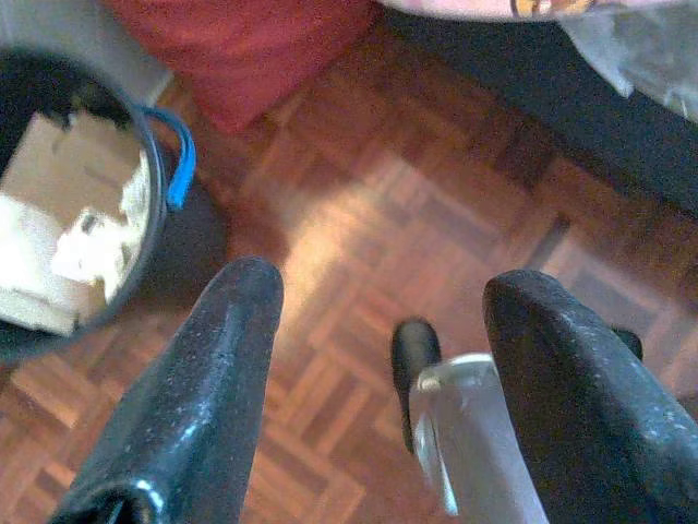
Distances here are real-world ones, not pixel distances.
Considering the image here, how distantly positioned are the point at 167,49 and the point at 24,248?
11.21 inches

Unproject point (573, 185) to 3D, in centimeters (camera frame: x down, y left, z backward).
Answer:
(-11.1, -33.2, -64.2)

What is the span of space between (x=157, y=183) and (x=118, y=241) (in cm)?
17.7

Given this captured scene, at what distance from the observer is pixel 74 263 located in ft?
1.759

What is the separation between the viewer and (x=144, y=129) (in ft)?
1.308

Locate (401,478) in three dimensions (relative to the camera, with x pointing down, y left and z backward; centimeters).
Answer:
(31.5, -7.7, -63.0)

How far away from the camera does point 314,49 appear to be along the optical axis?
2.008 feet

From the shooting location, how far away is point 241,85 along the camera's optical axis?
59.2cm

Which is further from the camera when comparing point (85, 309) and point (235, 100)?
point (235, 100)

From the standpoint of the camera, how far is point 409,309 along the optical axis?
650 mm

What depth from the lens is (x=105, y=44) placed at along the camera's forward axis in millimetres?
562

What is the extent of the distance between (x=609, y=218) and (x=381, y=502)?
1.735ft

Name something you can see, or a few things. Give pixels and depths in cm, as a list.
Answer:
- dark round bin (153, 235): 39.0 cm
- wooden parquet floor (435, 207): 65.8 cm

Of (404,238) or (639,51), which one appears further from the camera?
(404,238)

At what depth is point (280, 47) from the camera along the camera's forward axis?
1.858 ft

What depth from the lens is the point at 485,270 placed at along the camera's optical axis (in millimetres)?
645

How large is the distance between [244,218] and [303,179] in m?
0.110
